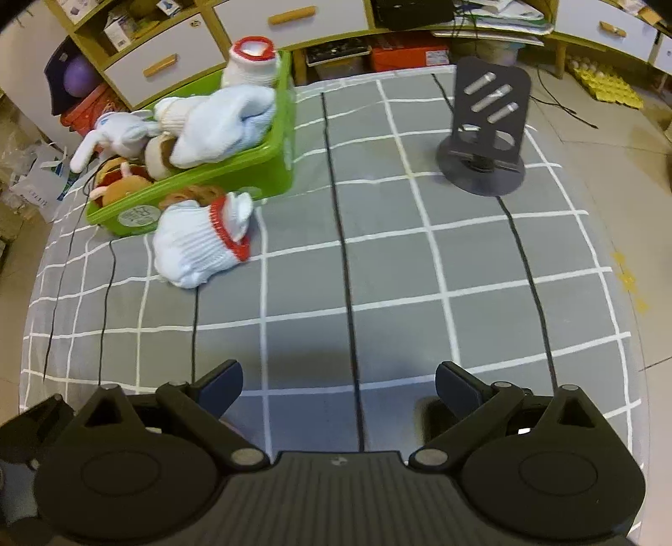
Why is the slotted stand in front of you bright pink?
It isn't pink; it's dark grey or black.
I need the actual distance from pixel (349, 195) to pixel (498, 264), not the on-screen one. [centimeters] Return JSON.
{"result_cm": 14.0}
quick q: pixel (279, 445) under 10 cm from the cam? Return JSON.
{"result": false}
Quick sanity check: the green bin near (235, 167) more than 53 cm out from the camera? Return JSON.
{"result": false}
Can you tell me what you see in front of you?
I see a table covered with a grey cloth patterned with white and black lines. On it are a green bin holding soft toys and white knitted items, another white knitted item with a red edge beside the bin, and a dark slotted stand. Behind the table are drawers and shelves with assorted items, and my black gripper is at the bottom of the view.
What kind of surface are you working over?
A table covered with a grey checked cloth.
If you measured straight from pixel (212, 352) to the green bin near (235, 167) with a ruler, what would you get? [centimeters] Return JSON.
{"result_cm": 15.6}
